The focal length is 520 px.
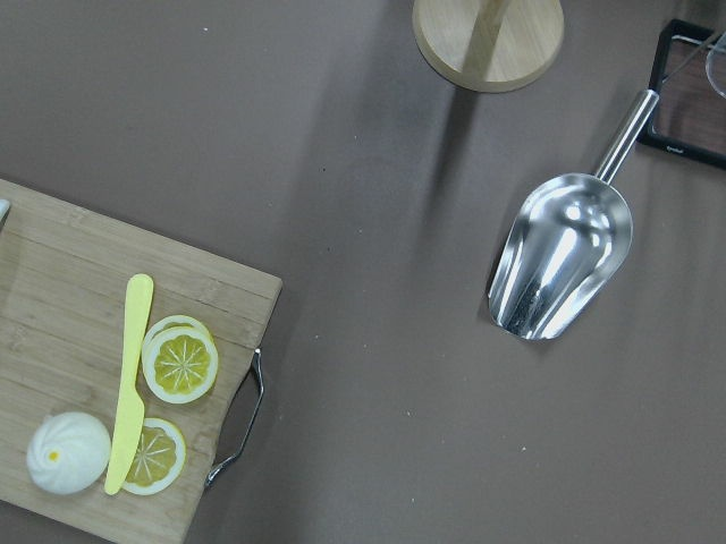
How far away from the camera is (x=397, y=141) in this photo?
498mm

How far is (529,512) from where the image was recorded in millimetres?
440

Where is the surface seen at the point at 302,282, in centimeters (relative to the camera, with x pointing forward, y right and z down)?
(46.8, -5.5, 1.1)

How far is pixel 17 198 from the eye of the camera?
1.490 ft

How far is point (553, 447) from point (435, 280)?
0.175 metres

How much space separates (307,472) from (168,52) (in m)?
0.409

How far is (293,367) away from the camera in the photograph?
45.4 cm

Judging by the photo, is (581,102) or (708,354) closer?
(708,354)

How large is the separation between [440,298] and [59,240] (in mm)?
334

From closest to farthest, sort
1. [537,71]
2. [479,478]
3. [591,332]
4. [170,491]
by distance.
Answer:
[170,491] → [479,478] → [591,332] → [537,71]

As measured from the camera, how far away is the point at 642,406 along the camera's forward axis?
1.514 ft

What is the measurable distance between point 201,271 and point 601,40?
452 millimetres

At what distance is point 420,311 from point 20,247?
348 mm

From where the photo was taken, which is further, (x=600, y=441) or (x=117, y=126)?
(x=117, y=126)

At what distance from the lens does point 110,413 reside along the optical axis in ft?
1.390

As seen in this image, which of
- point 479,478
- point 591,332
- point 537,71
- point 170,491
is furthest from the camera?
point 537,71

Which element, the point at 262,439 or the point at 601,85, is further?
the point at 601,85

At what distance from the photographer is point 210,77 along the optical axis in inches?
19.74

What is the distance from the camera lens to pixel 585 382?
463 millimetres

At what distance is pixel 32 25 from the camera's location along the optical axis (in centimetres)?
50.3

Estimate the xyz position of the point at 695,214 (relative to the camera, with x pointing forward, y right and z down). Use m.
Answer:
(0.497, 0.315, -0.053)

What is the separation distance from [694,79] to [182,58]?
503 mm

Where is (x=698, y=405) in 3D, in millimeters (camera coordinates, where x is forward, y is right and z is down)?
(464, 296, 120)
